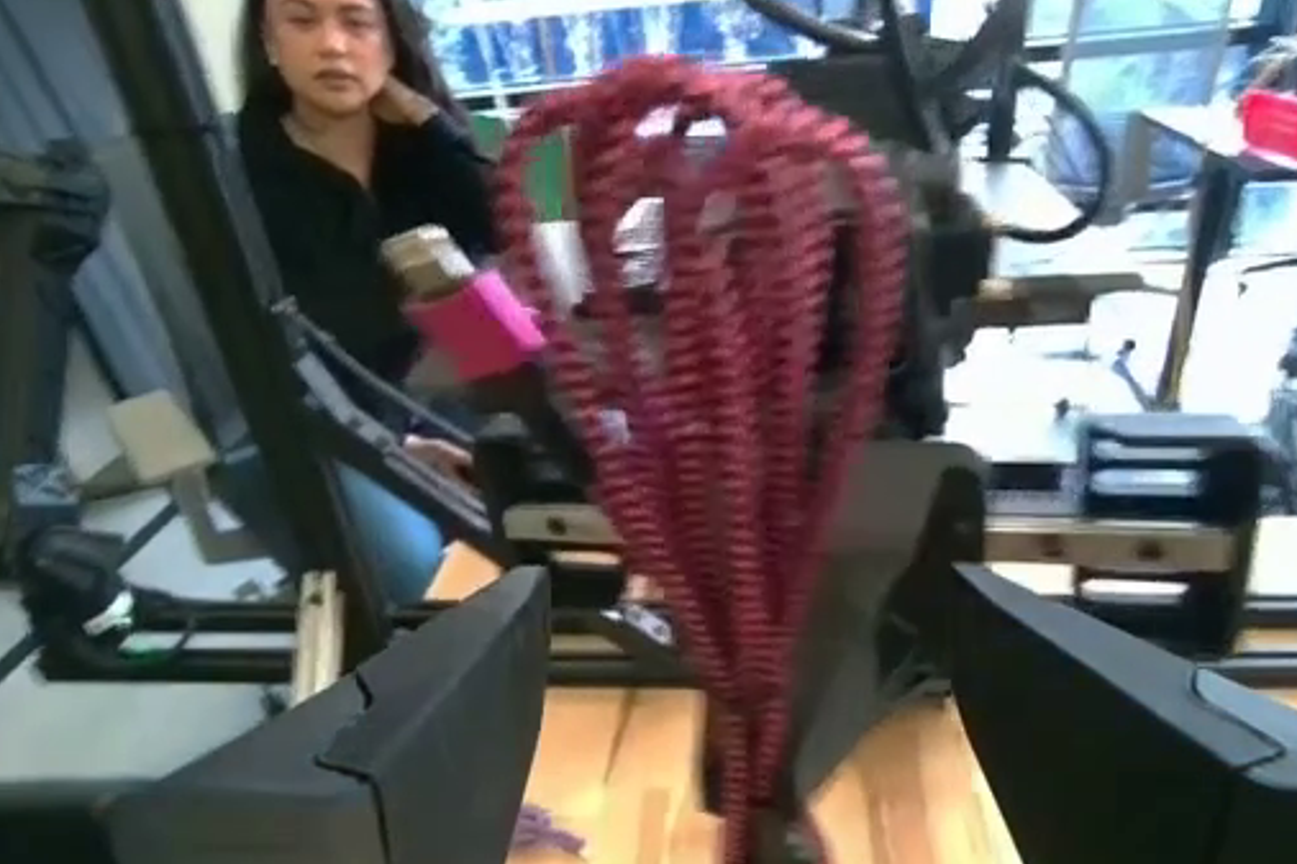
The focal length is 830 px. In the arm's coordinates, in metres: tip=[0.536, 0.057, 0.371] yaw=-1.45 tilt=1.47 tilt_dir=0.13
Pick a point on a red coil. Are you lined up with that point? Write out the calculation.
Red coil: pixel (724, 462)
Spot straight below the gripper: (778, 836)
Error right in the image ~ -0.003 m
Error up in the image ~ 0.007 m
Image right, in the arm's axes = (cos(yaw), sin(yaw)) = (cos(-1.45), sin(-1.45)) = (0.121, -0.993)
Image up, in the arm's axes = (-sin(yaw), cos(yaw)) = (0.993, 0.121)
Move = error right * image right + error up * image up = -0.003 * (0.121, -0.993) + 0.007 * (0.993, 0.121) = (0.007, 0.004) m
Goal = tip + move = (0.536, 0.057) + (0.007, 0.004) = (0.543, 0.061) m
Length of the move = sqrt(0.007**2 + 0.004**2) = 0.008 m
Lined up (within 0.02 m)? 0.008 < 0.02, so yes
